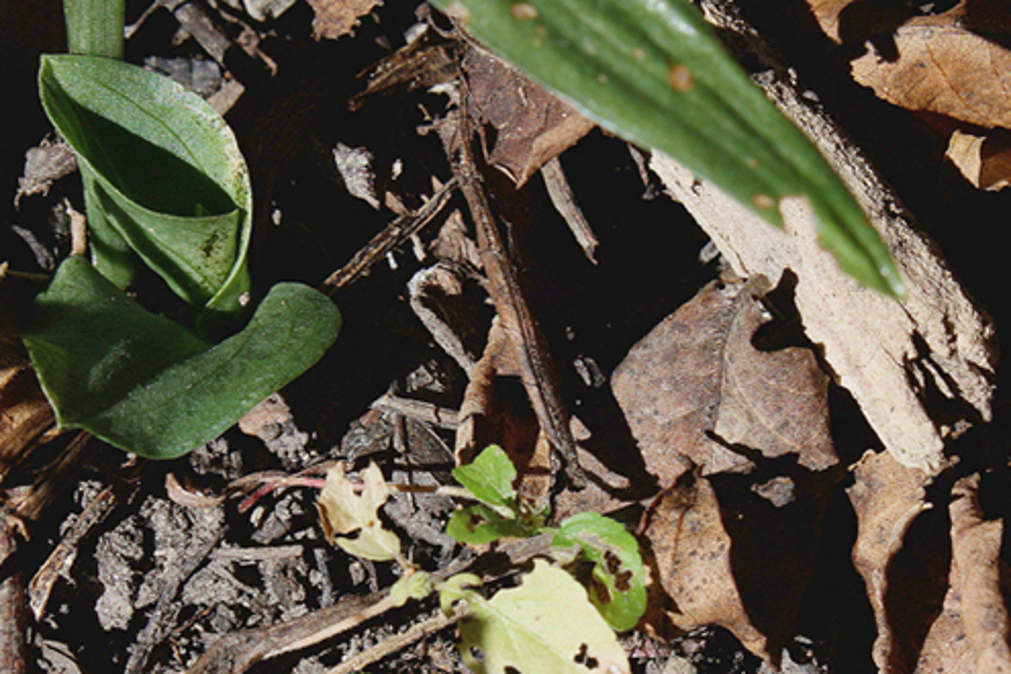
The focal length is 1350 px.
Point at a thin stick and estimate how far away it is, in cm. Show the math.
Position in the image: (513, 299)
Edges: (460, 78), (574, 483)
Apparent span = sqrt((574 - 460)^2 + (483 - 78)^2) = 421 px
True span: about 6.8 cm
Depth = focal length * true span / apparent span = 1350 * 6.8 / 421 = 21.8 cm
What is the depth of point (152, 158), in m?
0.215
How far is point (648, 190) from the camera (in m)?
0.239
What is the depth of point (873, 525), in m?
0.214
